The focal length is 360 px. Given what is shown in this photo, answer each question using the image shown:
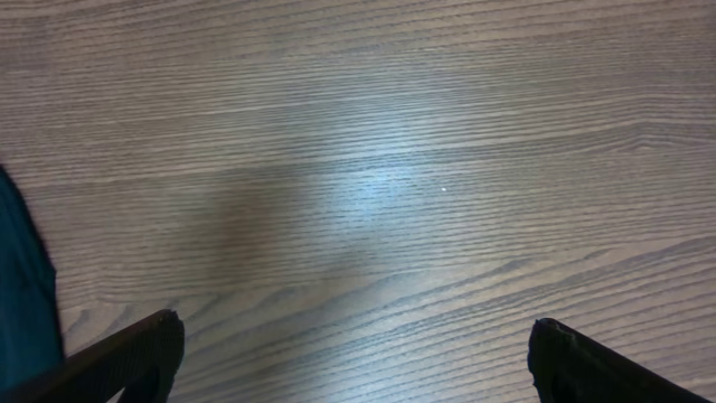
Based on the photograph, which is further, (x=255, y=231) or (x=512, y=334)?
(x=512, y=334)

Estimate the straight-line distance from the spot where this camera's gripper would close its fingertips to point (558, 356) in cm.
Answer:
4.8

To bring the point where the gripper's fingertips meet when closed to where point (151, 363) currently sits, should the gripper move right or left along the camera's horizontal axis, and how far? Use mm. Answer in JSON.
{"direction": "left", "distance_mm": 46}

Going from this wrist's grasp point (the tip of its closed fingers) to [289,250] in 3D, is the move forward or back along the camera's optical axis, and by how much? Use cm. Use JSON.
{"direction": "forward", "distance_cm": 18.0}

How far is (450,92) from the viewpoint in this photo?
286 mm

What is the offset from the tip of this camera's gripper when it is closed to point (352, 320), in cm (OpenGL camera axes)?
(-0.4, -5.7, -18.5)

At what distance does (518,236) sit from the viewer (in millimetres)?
293

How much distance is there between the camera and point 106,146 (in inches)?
10.28

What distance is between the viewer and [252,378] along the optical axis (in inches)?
10.73

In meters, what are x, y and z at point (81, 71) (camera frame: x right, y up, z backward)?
(-0.201, 0.095, -0.259)

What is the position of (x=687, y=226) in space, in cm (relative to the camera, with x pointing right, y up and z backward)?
(28.0, -2.1, -30.7)

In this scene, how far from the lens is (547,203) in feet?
0.967

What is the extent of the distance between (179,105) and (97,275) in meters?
0.137

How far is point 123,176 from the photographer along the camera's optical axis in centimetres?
26.3

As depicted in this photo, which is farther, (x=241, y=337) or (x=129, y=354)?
(x=241, y=337)

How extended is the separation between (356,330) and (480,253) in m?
0.115

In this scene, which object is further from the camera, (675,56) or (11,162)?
(675,56)

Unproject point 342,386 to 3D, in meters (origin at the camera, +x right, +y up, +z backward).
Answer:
(-0.013, -0.142, -0.280)

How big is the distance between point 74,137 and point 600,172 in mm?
408

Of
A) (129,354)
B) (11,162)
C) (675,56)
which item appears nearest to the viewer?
(129,354)

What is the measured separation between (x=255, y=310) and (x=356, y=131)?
155 millimetres

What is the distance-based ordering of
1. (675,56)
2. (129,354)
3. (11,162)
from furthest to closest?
(675,56) > (11,162) > (129,354)

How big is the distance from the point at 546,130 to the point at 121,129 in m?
0.327

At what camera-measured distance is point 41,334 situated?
251 mm

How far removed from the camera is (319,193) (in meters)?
0.277

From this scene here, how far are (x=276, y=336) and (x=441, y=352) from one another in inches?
5.09

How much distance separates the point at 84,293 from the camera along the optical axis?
0.854 feet
